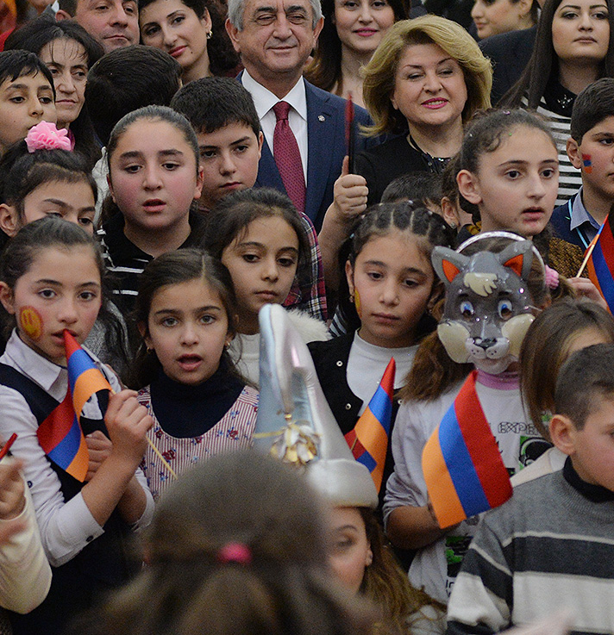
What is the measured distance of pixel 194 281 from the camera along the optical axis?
20.0 feet

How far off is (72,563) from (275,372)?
1.53m

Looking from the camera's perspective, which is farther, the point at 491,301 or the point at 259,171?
the point at 259,171

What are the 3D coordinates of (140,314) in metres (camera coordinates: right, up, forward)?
(-0.38, 0.01, 6.22)

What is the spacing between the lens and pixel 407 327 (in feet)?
20.5

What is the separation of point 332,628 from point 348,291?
4512 millimetres

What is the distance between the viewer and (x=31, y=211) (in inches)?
267

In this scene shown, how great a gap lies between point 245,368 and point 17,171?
0.86 metres

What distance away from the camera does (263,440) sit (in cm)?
429

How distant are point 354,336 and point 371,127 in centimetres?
179

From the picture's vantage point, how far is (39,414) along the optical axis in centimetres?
566

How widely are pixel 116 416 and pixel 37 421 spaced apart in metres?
0.35

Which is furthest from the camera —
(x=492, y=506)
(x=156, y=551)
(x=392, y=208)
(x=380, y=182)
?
(x=380, y=182)

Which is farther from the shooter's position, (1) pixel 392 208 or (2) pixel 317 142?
(2) pixel 317 142

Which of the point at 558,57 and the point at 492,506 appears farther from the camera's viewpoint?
the point at 558,57

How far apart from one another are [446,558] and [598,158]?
215 cm

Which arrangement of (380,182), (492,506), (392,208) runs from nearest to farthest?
(492,506), (392,208), (380,182)

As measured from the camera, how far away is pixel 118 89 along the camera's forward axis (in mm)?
8330

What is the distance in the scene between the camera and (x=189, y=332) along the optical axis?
5.98 m

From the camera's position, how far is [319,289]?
723 cm

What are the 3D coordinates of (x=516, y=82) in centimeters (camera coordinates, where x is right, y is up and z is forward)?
(71, 80, 916)

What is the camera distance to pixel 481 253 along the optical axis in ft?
18.7

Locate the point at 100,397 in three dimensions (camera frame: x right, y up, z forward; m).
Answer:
(-0.45, -0.18, 5.92)
